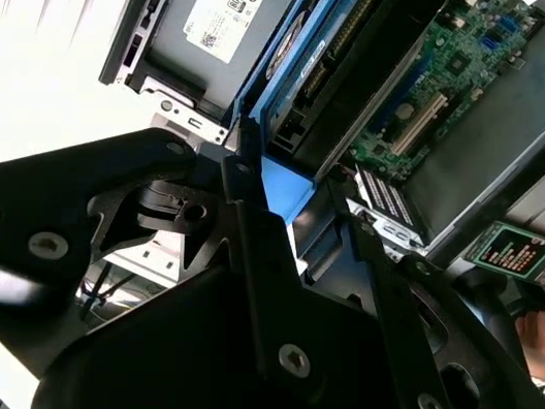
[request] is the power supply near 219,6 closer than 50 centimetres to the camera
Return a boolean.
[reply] true
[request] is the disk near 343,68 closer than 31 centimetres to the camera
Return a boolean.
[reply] true
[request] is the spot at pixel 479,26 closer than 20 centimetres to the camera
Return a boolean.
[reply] false
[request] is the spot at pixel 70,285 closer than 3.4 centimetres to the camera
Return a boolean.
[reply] false
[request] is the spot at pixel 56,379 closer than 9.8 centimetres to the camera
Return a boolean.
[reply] true
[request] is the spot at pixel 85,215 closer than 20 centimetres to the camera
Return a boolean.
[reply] true
